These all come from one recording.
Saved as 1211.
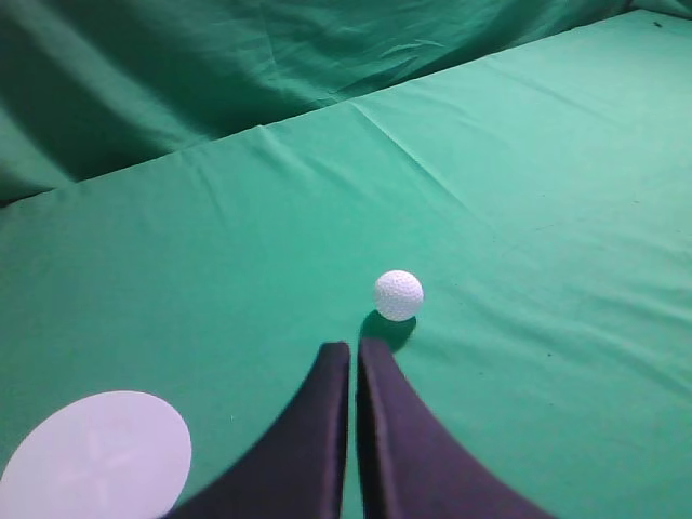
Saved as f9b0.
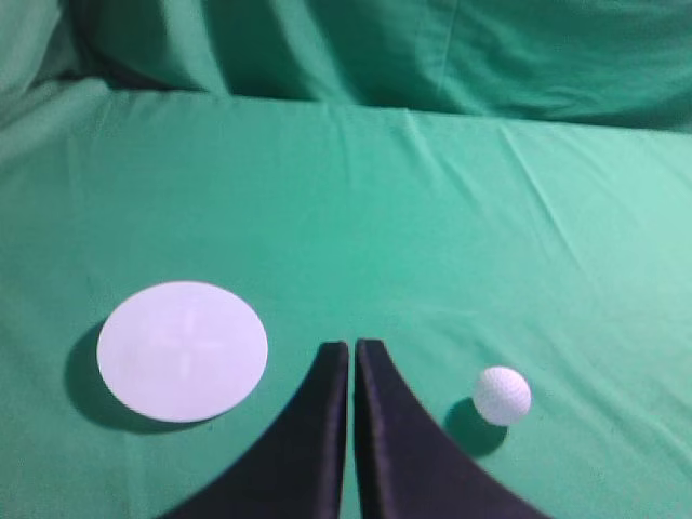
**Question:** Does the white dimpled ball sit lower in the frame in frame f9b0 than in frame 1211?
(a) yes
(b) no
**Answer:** a

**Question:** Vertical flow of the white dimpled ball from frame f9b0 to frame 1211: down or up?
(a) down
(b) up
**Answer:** b

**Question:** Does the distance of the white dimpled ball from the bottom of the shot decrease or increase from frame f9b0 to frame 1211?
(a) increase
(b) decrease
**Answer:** a

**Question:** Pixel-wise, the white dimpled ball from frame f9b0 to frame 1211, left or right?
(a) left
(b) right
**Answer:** a

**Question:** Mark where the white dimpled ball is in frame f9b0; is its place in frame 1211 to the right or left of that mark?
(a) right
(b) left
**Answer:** b

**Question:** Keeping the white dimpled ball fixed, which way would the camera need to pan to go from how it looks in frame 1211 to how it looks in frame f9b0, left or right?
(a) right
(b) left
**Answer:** b

